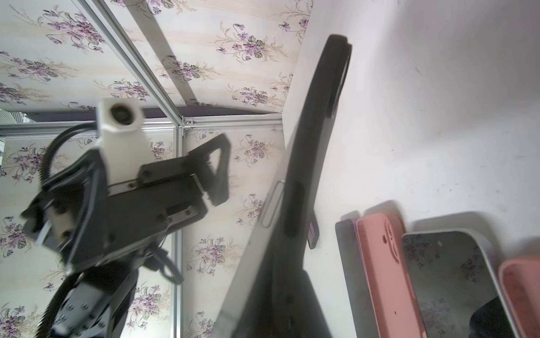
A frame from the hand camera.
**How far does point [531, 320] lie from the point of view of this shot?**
9.8 cm

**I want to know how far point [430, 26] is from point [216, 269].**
79.0 cm

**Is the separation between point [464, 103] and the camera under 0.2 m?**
Yes

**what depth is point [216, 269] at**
75.2 cm

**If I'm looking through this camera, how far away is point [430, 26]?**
14.1 cm

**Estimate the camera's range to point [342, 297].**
34.5 cm

